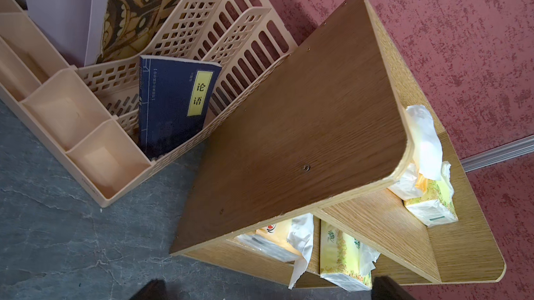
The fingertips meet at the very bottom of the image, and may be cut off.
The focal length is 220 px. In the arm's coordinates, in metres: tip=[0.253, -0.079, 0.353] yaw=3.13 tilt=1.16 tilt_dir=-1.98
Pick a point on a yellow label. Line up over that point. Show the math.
Yellow label: pixel (204, 75)
Going straight down, the gripper lands at: (110, 298)
Gap right in the picture: about 0.011 m
Gap up in the picture: about 0.317 m
Picture right, in the arm's axes = (cos(yaw), sin(yaw)) = (cos(3.13), sin(3.13)) = (-1.000, 0.012)
Picture up, in the arm's axes = (-sin(yaw), cos(yaw)) = (-0.012, -1.000)
Move = gap right * picture right + gap up * picture up = 0.011 * (-1.000, 0.012) + 0.317 * (-0.012, -1.000) = (-0.015, -0.317) m
New position = tip + move = (0.253, -0.079) + (-0.015, -0.317) = (0.238, -0.396) m
Distance to move = sqrt((-0.015)^2 + (-0.317)^2) = 0.317 m
Lined up before moving (within 0.02 m)? 0.317 >= 0.02, so no
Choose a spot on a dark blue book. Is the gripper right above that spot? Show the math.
Dark blue book: pixel (176, 82)
Going straight down, the gripper lands at: (110, 298)
Gap right in the picture: about -0.024 m (as if seen from straight overhead; perspective puts the point's pixel right of the landing spot)
Gap up in the picture: about 0.287 m
Picture right, in the arm's axes = (cos(yaw), sin(yaw)) = (cos(3.13), sin(3.13)) = (-1.000, 0.012)
Picture up, in the arm's axes = (-sin(yaw), cos(yaw)) = (-0.012, -1.000)
Move = gap right * picture right + gap up * picture up = -0.024 * (-1.000, 0.012) + 0.287 * (-0.012, -1.000) = (0.021, -0.287) m
New position = tip + move = (0.253, -0.079) + (0.021, -0.287) = (0.274, -0.366) m
Distance to move = sqrt(0.021^2 + (-0.287)^2) = 0.288 m
Lined up (within 0.02 m)? 0.288 >= 0.02, so no
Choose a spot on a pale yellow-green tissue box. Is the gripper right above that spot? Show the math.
Pale yellow-green tissue box: pixel (432, 208)
Going straight down, the gripper lands at: (110, 298)
Gap right in the picture: about 0.314 m
Gap up in the picture: about 0.109 m
Picture right, in the arm's axes = (cos(yaw), sin(yaw)) = (cos(3.13), sin(3.13)) = (-1.000, 0.012)
Picture up, in the arm's axes = (-sin(yaw), cos(yaw)) = (-0.012, -1.000)
Move = gap right * picture right + gap up * picture up = 0.314 * (-1.000, 0.012) + 0.109 * (-0.012, -1.000) = (-0.315, -0.105) m
New position = tip + move = (0.253, -0.079) + (-0.315, -0.105) = (-0.062, -0.184) m
Distance to move = sqrt((-0.315)^2 + (-0.105)^2) = 0.332 m
Lined up (within 0.02 m)? 0.332 >= 0.02, so no
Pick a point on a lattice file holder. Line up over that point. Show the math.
Lattice file holder: pixel (77, 107)
Going straight down, the gripper lands at: (110, 298)
Gap right in the picture: about -0.130 m
Gap up in the picture: about 0.244 m
Picture right, in the arm's axes = (cos(yaw), sin(yaw)) = (cos(3.13), sin(3.13)) = (-1.000, 0.012)
Picture up, in the arm's axes = (-sin(yaw), cos(yaw)) = (-0.012, -1.000)
Move = gap right * picture right + gap up * picture up = -0.130 * (-1.000, 0.012) + 0.244 * (-0.012, -1.000) = (0.127, -0.246) m
New position = tip + move = (0.253, -0.079) + (0.127, -0.246) = (0.380, -0.325) m
Distance to move = sqrt(0.127^2 + (-0.246)^2) = 0.277 m
Lined up before moving (within 0.02 m)? 0.277 >= 0.02, so no
